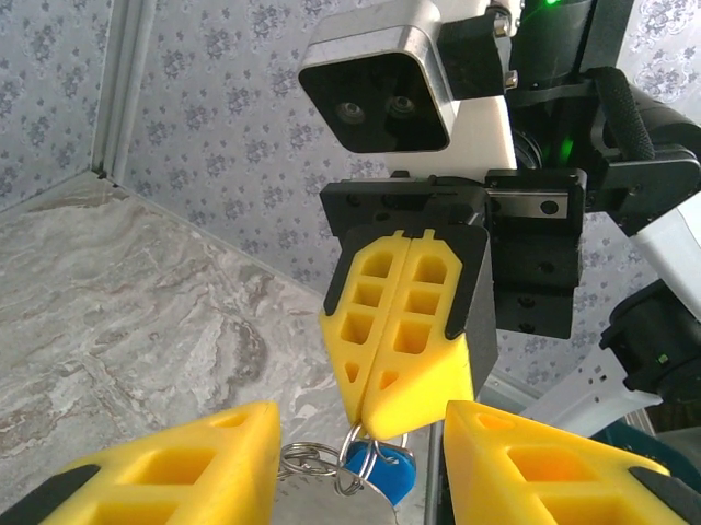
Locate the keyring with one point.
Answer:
(353, 445)

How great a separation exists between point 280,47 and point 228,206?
1.002 ft

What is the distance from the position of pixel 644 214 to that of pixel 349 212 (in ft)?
0.551

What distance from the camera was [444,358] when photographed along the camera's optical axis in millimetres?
125

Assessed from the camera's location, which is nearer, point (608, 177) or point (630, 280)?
point (608, 177)

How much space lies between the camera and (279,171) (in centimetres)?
75.8

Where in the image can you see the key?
(386, 476)

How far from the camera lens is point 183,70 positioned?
0.693 meters

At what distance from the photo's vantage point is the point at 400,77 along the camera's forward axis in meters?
0.123

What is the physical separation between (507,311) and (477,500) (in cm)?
12.1

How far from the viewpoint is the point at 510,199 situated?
159 millimetres

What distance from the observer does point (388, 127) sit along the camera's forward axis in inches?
5.64

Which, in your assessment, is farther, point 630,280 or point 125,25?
point 630,280

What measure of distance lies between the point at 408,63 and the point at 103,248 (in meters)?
0.663

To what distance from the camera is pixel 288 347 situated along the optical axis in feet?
2.230

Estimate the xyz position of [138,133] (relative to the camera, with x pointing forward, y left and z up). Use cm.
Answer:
(77.0, 39.2, 23.4)

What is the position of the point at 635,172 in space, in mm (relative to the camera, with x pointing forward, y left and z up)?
(211, -139, 45)

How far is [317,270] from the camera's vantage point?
856 mm
